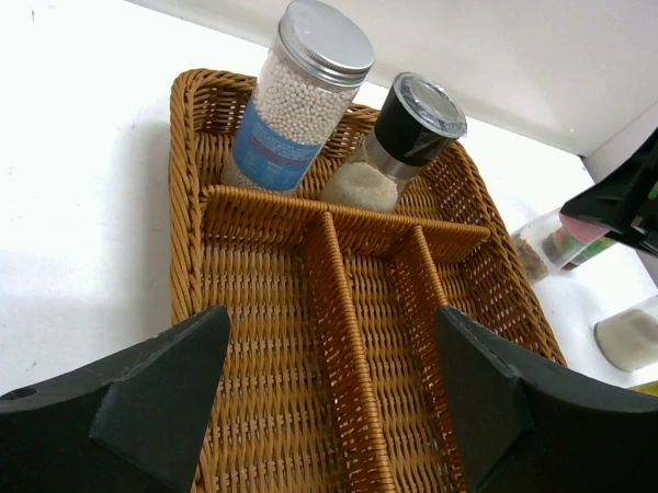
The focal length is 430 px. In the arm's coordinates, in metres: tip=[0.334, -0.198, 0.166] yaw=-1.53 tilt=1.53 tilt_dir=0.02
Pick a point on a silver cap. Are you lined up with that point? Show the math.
Silver cap: pixel (322, 41)
Spot straight below the gripper: (222, 426)
Offset right in the picture ≈ -0.013 m (measured parallel to the ground, though from here the point appears right of the landing spot)
Offset up in the picture ≈ 0.169 m
Picture right, in the arm's axes = (cos(yaw), sin(yaw)) = (cos(-1.53), sin(-1.53)) = (0.041, -0.999)
Picture up, in the arm's axes = (-sin(yaw), cos(yaw)) = (0.999, 0.041)
Move = offset right × picture right + offset up × picture up = -0.013 × (0.041, -0.999) + 0.169 × (0.999, 0.041) = (0.168, 0.020) m
Goal = tip + move = (0.334, -0.198) + (0.168, 0.020) = (0.502, -0.178) m
Distance to move = √(0.168² + 0.020²) = 0.169 m
Lined up (within 0.02 m)? 0.169 ≥ 0.02, so no
